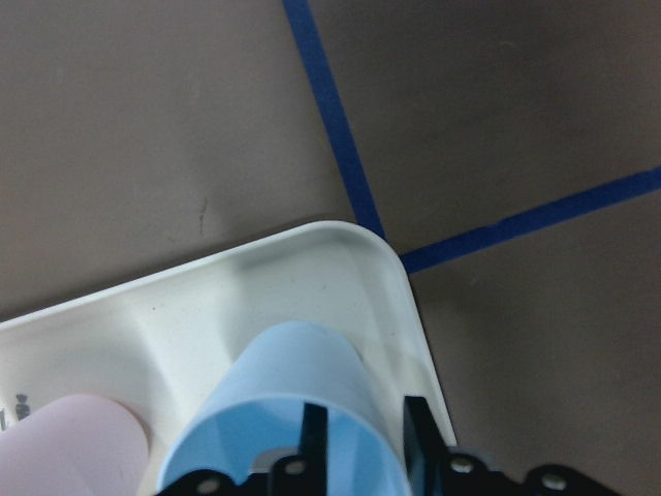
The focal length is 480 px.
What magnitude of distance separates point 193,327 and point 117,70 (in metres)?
0.117

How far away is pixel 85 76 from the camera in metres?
0.203

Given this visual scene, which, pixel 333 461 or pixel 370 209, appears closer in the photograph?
pixel 333 461

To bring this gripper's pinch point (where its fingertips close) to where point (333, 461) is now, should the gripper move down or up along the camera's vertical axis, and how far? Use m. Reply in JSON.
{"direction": "down", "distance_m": 0.027}

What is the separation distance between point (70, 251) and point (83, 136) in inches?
2.06

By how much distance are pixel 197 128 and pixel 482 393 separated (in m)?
0.181

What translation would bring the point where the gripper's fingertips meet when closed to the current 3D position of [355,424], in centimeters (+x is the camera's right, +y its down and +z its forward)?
(-0.3, 1.2, 3.0)

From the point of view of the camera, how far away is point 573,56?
0.663ft

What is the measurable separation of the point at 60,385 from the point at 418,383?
17.1 centimetres

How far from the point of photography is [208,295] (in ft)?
0.718

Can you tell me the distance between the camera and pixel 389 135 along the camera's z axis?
209mm

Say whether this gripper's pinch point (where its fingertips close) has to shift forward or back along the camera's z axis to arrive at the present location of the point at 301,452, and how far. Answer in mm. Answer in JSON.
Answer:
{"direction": "back", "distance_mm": 40}

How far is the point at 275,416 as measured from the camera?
0.705 feet

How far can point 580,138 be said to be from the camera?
209mm

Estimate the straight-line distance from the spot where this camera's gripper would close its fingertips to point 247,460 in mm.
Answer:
68

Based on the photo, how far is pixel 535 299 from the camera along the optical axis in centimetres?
22.3

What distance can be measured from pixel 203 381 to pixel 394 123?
0.148 m

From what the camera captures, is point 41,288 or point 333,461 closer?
point 333,461

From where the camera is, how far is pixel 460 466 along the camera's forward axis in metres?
0.112

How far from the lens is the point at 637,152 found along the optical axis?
0.210 metres

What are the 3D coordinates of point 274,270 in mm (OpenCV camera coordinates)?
(-27, 10, 216)

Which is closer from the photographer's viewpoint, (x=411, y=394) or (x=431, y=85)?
(x=431, y=85)

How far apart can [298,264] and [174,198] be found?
0.206 ft

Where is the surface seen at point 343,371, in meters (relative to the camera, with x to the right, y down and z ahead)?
(0.003, 0.046, 0.177)

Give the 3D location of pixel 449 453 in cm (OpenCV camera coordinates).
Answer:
(2.9, 5.1, 11.9)
